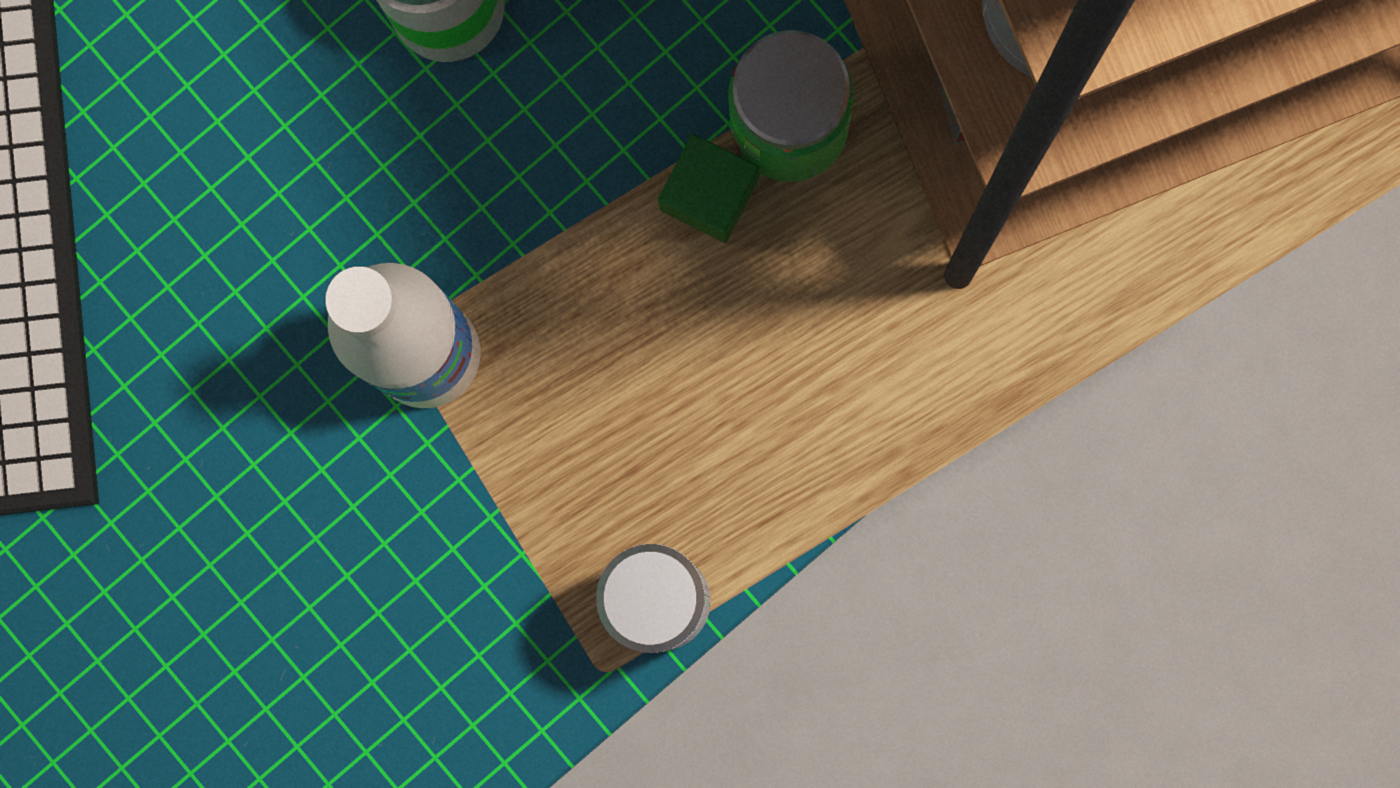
The range from the camera to the cube at column 708, row 188 is 1.37 m.
Given the bottle at column 402, row 334 and the spot at pixel column 676, row 771, the farther one from the lens is the spot at pixel column 676, row 771.
The image puts the spot at pixel column 1325, row 349 at a depth of 2.33 m.
